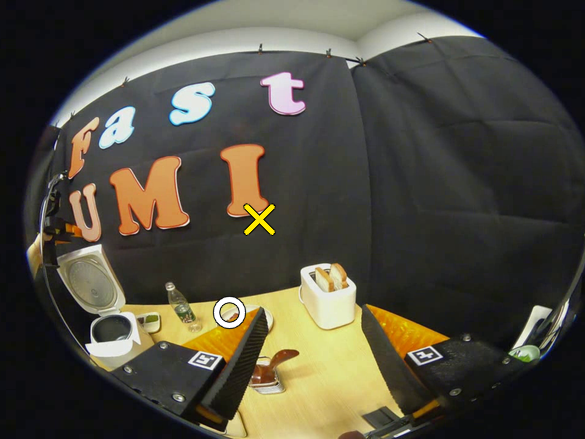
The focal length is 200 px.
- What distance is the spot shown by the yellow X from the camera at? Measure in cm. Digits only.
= 73.1
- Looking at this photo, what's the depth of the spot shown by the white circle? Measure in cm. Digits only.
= 58.4
